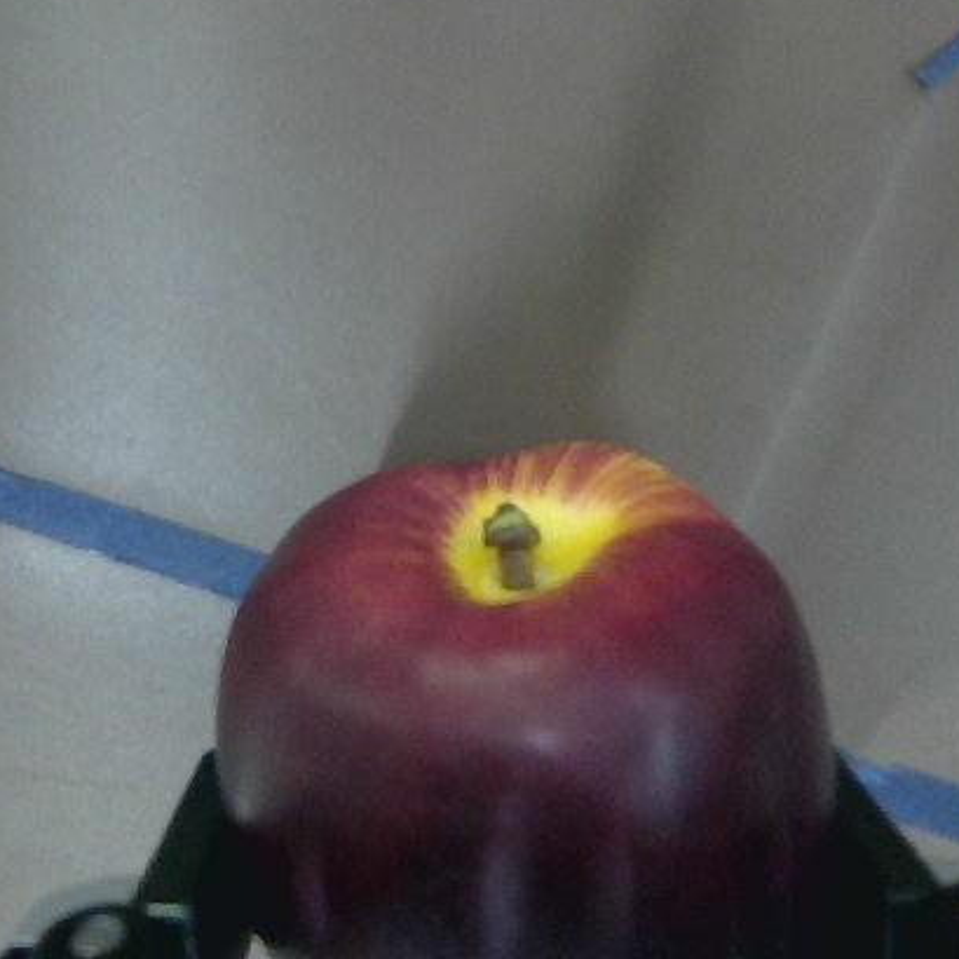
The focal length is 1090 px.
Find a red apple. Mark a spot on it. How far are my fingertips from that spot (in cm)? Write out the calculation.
Where the fingertips would meet: at (511, 789), depth ≈ 16.0 cm
Red apple: at (528, 730), depth ≈ 11.1 cm
Forward = object depth − fingertip depth = 11.1 − 16.0 = -4.9 cm
Right of the fingertips ≈ -0.2 cm
Down from the fingertips ≈ -2.4 cm
Total distance = √(forward² + right² + down²) = √((-4.9)² + (-0.2)² + (-2.4)²) = 5.5 cm
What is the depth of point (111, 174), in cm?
15.6
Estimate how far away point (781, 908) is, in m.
0.116
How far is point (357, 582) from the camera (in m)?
0.128
